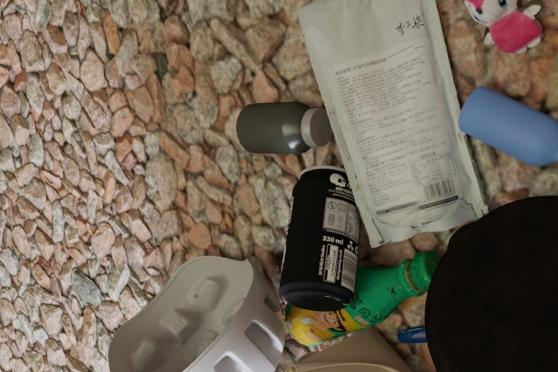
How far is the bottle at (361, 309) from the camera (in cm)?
86.1
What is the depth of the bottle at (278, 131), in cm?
87.4
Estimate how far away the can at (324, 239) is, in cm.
82.8
